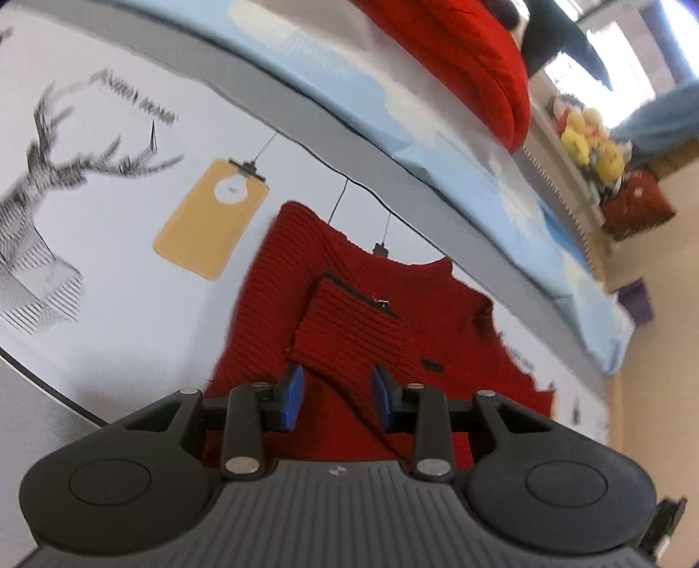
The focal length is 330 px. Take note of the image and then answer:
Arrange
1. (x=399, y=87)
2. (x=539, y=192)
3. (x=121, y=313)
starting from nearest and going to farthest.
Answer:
(x=121, y=313), (x=399, y=87), (x=539, y=192)

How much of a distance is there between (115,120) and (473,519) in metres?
0.341

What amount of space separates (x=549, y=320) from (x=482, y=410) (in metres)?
0.605

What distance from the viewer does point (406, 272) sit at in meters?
0.312

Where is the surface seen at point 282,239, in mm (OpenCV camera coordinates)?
(-43, -40, 242)

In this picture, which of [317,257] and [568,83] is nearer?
[317,257]

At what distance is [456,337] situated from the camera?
1.115 ft

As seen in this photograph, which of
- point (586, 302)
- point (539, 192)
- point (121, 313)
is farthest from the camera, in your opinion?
point (539, 192)

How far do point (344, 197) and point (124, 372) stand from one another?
265mm

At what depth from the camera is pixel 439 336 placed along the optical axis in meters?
0.323

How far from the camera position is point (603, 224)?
3.342 ft

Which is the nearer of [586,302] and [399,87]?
[399,87]

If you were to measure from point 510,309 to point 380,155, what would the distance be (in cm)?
30.6

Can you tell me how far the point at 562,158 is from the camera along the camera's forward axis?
901 mm

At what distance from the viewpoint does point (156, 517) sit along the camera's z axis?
0.131 feet

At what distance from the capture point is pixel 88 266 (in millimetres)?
173

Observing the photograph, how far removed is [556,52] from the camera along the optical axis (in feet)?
1.481

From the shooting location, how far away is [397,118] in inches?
16.99

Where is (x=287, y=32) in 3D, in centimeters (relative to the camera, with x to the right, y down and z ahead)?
(-7.6, -37.5, 35.4)

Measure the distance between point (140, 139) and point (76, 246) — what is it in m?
0.112

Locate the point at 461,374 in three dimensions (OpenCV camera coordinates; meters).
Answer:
(0.129, 0.087, 0.322)

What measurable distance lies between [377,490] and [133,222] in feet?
0.771

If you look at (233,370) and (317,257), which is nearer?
(233,370)
